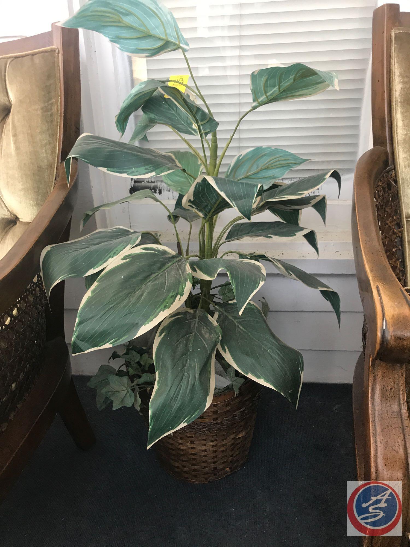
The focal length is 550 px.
The longest visible dimension of the large green leaf located at (182,371) is one foot.
Checking the curved wooden chair leg located at (76,419) against the large green leaf located at (182,371), the one with less depth is the large green leaf.
The true width of the woven wicker basket located at (212,438) is one foot.
The depth of the woven wicker basket located at (212,438) is four feet.
